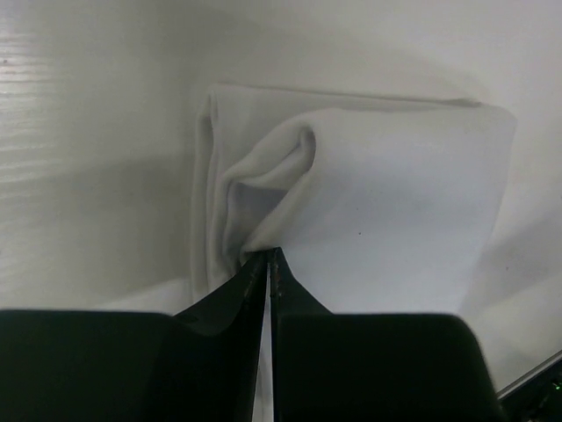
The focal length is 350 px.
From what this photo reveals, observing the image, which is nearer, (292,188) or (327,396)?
(327,396)

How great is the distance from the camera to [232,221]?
0.461ft

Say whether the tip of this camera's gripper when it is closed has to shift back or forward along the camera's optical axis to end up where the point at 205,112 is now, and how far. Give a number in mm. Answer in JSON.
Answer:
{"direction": "back", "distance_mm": 26}

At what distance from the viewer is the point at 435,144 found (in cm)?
16.5

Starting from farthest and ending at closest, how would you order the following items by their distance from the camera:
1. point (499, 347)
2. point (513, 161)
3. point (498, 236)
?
point (499, 347)
point (498, 236)
point (513, 161)

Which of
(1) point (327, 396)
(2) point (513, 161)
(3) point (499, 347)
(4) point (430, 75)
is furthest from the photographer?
(3) point (499, 347)

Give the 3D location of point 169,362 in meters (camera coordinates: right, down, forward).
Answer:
(-0.011, 0.015, 0.035)

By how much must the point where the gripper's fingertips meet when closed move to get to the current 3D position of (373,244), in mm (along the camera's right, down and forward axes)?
(55, -1, 32)

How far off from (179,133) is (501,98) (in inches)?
7.10

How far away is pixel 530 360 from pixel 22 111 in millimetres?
506

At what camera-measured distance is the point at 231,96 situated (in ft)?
0.407

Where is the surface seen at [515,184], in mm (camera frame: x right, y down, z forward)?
(160, -21, 234)

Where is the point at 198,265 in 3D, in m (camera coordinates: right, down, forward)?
(-0.035, 0.022, 0.145)

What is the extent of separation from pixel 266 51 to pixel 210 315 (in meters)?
0.095

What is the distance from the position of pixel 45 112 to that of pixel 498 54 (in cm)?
20.7

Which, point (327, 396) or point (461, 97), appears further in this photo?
point (461, 97)

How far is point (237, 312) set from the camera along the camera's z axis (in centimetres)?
8.1

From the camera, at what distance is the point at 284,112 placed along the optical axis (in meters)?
0.136

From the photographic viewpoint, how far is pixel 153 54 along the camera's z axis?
0.109 m

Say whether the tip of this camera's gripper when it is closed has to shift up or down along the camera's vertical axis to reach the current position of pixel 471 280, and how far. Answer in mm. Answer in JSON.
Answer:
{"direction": "down", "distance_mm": 32}

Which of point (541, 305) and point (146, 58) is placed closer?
point (146, 58)

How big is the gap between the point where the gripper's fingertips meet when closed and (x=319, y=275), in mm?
36

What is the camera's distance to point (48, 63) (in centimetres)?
9.8

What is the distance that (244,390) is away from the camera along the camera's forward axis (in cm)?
7.0

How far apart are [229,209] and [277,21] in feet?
0.235

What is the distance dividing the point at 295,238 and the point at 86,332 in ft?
0.403

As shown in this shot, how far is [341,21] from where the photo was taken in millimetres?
133
